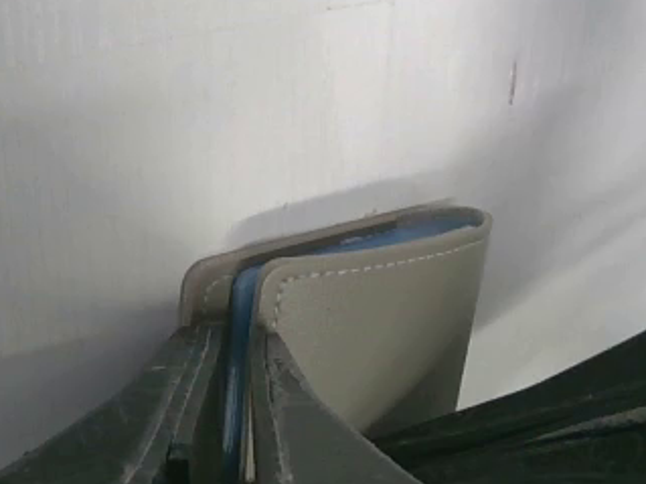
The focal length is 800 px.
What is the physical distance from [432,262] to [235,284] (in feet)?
0.150

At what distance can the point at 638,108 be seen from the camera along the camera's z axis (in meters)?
0.261

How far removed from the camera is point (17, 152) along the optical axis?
11.2 centimetres

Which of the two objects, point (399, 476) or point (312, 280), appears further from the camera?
point (312, 280)

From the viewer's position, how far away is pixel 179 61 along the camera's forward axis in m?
0.127

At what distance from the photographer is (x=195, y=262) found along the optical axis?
0.146 m

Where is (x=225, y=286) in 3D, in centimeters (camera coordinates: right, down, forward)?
(-1.9, 0.8, 15.0)

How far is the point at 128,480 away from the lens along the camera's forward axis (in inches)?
2.99

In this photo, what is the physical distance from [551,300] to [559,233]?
27 mm

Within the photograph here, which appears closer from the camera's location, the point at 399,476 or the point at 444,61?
the point at 399,476

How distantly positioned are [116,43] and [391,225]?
0.278ft

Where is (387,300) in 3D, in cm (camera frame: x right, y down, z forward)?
(1.3, 1.2, 16.6)

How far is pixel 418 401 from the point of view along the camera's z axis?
18.8cm

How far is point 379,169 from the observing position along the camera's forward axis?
0.175m

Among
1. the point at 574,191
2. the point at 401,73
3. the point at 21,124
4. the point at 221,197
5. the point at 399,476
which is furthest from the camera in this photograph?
the point at 574,191

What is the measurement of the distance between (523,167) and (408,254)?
70 mm

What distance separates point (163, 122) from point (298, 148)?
0.034 m

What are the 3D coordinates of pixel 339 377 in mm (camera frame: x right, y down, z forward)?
(3, 28, 165)

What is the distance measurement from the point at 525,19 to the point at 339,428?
0.134 metres

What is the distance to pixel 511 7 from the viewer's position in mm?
189

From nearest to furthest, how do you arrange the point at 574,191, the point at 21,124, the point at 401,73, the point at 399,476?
the point at 399,476 < the point at 21,124 < the point at 401,73 < the point at 574,191

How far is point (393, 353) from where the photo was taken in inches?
6.86

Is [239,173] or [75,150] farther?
[239,173]
